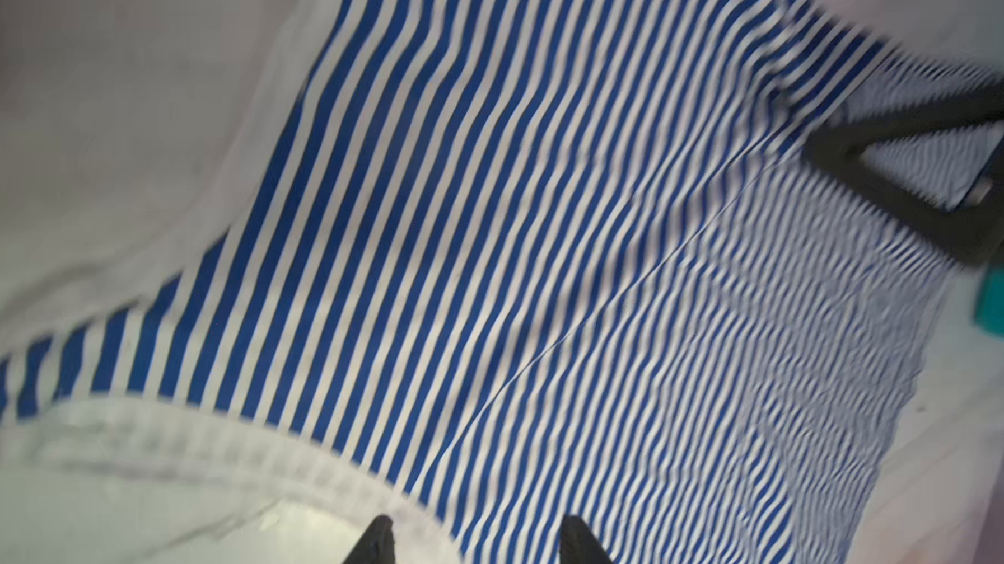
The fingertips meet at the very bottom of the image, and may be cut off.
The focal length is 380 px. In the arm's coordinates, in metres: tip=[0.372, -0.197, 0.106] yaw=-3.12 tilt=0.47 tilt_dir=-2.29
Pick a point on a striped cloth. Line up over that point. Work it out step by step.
Striped cloth: pixel (541, 288)
Spot straight below the gripper: (417, 416)
Error right in the image: about 0.063 m
Error up in the image: about 0.056 m
Image right, in the arm's axes = (cos(yaw), sin(yaw)) = (cos(-3.12), sin(-3.12)) = (-1.000, -0.022)
Image up, in the arm's axes = (-sin(yaw), cos(yaw)) = (0.022, -1.000)
Move = error right * image right + error up * image up = 0.063 * (-1.000, -0.022) + 0.056 * (0.022, -1.000) = (-0.062, -0.057) m
Target = tip + move = (0.372, -0.197) + (-0.062, -0.057) = (0.310, -0.254) m
Length of the move = sqrt((-0.062)^2 + (-0.057)^2) = 0.084 m
Lined up before the move (within 0.02 m)? 0.084 >= 0.02, so no
